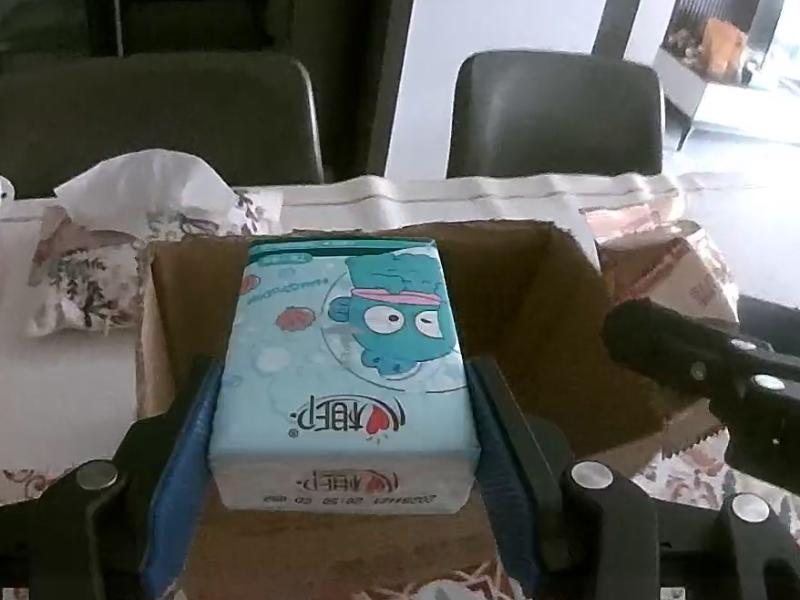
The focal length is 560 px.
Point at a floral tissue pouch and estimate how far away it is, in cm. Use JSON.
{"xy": [83, 271], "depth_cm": 37.6}
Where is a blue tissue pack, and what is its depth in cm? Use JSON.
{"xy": [341, 403], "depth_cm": 10.1}
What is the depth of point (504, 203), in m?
0.59
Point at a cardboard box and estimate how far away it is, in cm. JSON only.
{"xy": [528, 296], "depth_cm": 34.2}
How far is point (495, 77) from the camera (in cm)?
64.1
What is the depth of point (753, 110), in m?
2.28
